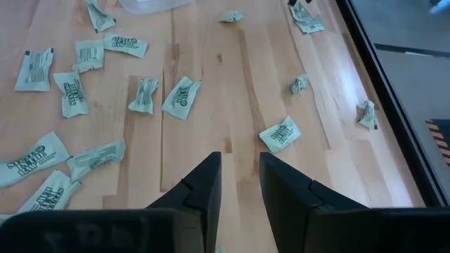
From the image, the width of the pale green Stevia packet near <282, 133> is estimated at 1.3 inches.
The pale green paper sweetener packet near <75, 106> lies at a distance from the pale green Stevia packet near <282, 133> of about 10.2 inches.
